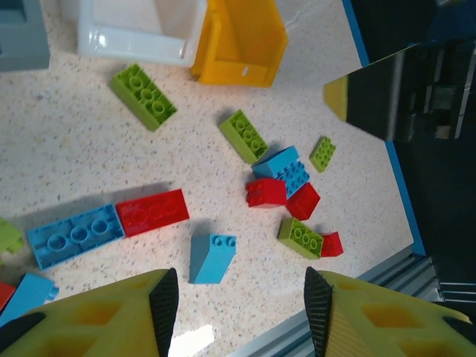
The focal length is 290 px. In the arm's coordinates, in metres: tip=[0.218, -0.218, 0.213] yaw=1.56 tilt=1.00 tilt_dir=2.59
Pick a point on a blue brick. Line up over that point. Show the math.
Blue brick: pixel (212, 256)
Where the gripper would land: (92, 278)
Gap right in the image ≈ 0.097 m
Gap up in the image ≈ 0.022 m
Image right, in the arm's axes = (cos(yaw), sin(yaw)) = (cos(1.56), sin(1.56)) = (0.011, 1.000)
Image up, in the arm's axes = (-sin(yaw), cos(yaw)) = (-1.000, 0.011)
Move = gap right × image right + gap up × image up = 0.097 × (0.011, 1.000) + 0.022 × (-1.000, 0.011) = (-0.021, 0.097) m
New position = tip + move = (0.218, -0.218) + (-0.021, 0.097) = (0.197, -0.121) m
Distance to move = √((-0.021)² + 0.097²) = 0.099 m
Already lined up (within 0.02 m)? 0.099 ≥ 0.02, so no
